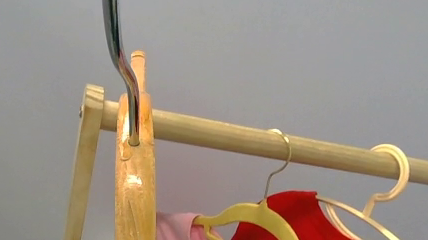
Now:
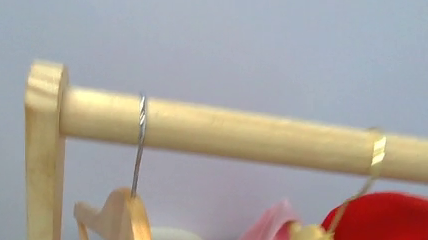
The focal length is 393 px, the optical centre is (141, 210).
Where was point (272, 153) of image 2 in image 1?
[206, 133]
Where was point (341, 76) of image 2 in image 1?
[272, 121]
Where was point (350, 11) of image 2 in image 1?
[274, 77]
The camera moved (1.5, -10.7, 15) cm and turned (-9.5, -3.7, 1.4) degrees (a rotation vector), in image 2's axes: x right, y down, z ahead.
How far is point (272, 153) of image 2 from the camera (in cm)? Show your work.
Match in image 1: (206, 133)
Lens distortion: small
Corrected for the turn = (206, 133) rotated by (9.5, 3.7, -1.4) degrees = (233, 59)
Shift in y = 59 - 153 = -94 px
Pixels from centre = 59 - 210 = -151 px
Depth = (focal length * move down - pixels from centre * move ahead) / shift = (393 * (-10.7) - (-151) * 15) / (-94) = (-4205.1 - (-2265)) / (-94) = -1940.1 / (-94) = 20.6 cm
